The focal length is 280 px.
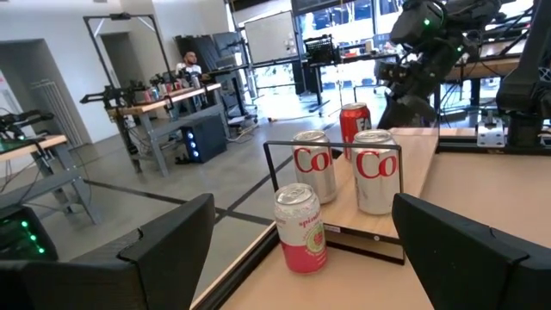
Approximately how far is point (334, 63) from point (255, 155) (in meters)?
1.60

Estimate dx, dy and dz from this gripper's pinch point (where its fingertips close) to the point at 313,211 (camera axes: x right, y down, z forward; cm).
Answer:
(3.8, 5.2, 26.1)

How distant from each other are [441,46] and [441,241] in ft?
1.61

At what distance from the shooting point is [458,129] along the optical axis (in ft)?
2.48

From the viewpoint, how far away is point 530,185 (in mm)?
503

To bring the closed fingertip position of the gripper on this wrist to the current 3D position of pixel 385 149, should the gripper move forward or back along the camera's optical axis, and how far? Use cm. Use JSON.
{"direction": "forward", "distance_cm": 27.7}

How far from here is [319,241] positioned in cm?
39.0

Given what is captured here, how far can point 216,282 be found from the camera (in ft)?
1.34

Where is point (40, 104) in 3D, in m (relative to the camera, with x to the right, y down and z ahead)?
(-3.526, -0.793, 4.098)

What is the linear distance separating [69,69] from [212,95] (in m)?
2.52

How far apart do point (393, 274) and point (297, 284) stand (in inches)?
5.26

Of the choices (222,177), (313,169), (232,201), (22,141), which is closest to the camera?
(313,169)

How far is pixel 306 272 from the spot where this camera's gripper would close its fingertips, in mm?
325

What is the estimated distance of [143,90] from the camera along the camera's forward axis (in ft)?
8.75

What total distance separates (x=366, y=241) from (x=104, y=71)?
16.298 feet

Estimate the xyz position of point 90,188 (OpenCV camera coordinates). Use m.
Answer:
(-2.086, 0.336, 3.079)

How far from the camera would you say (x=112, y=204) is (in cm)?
260.2

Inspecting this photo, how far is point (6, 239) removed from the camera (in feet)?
5.74

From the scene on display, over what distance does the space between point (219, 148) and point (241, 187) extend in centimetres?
105.0

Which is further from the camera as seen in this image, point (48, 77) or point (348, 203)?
point (48, 77)

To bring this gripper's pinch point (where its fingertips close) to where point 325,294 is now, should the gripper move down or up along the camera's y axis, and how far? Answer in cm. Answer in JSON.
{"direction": "down", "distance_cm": 16.5}

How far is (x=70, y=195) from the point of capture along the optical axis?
8.580ft

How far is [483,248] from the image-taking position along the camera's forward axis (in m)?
0.07

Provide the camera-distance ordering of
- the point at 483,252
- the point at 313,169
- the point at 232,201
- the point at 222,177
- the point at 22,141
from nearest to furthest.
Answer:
the point at 483,252
the point at 313,169
the point at 22,141
the point at 232,201
the point at 222,177

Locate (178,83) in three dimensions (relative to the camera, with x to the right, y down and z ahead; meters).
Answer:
(-1.092, -0.823, 3.057)
